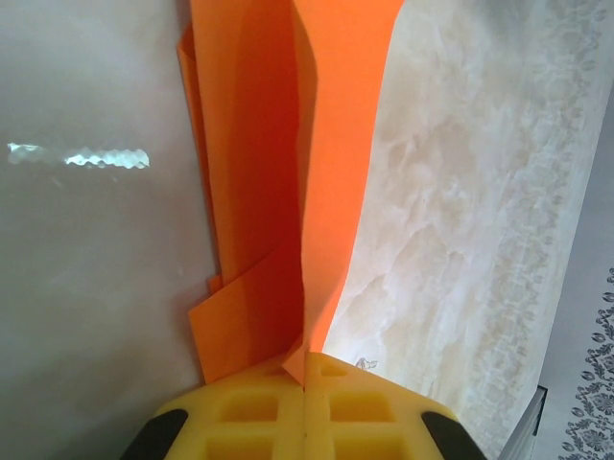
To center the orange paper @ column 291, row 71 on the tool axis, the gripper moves 0.3 cm left and 6.8 cm up.
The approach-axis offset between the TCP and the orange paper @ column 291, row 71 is 0.6 cm.
